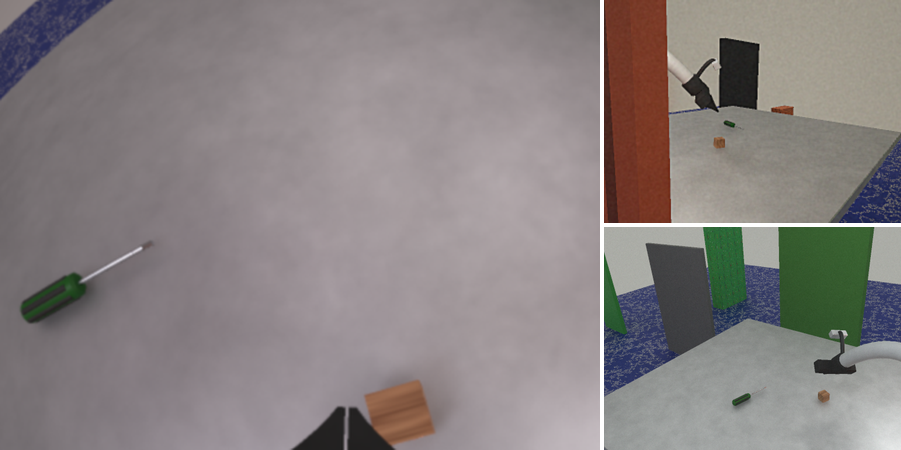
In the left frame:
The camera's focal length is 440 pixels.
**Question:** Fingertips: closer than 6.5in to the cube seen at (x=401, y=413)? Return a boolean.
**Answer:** true

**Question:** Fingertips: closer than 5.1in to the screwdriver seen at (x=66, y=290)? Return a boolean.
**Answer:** false

